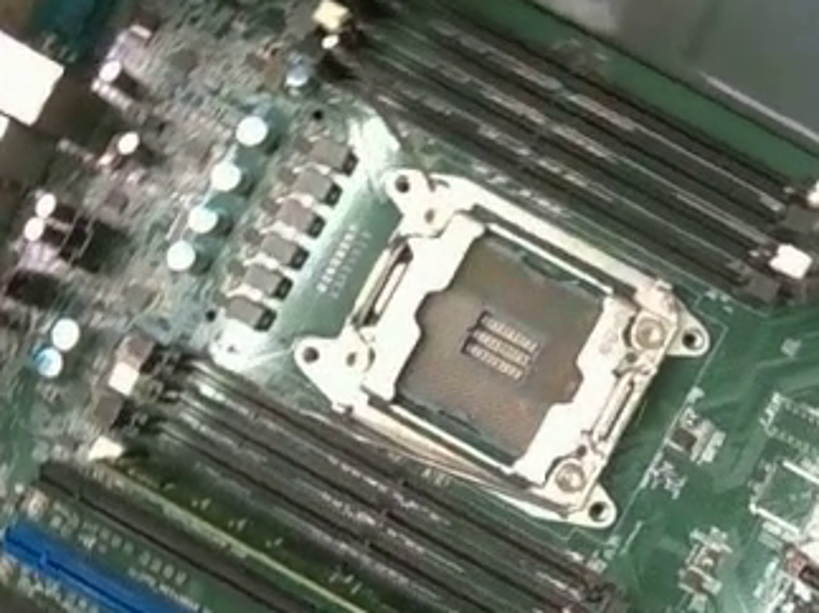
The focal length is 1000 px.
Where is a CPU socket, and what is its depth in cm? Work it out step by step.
Pixel: (500, 348)
Opposite edges: (369, 279), (631, 418)
Size in the image = √((631 − 369)² + (418 − 279)²) = 297 px
Actual size ≈ 8.5 cm
Distance from the camera = focal length × actual size / size in the image = 1000 × 8.5 / 297 = 28.6 cm
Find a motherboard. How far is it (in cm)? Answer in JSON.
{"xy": [406, 335], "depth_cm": 28.6}
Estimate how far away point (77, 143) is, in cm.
29.5
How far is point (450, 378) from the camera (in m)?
0.29
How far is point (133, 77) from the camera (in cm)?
29.2
